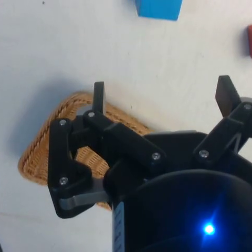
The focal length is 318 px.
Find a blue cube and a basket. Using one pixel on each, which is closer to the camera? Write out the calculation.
Blue cube: at (158, 8), depth ≈ 37.5 cm
Basket: at (39, 157), depth ≈ 54.5 cm
Depths: 37.5 < 54.5
Answer: blue cube
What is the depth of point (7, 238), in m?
0.761
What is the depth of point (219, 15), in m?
0.438
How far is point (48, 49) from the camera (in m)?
0.458
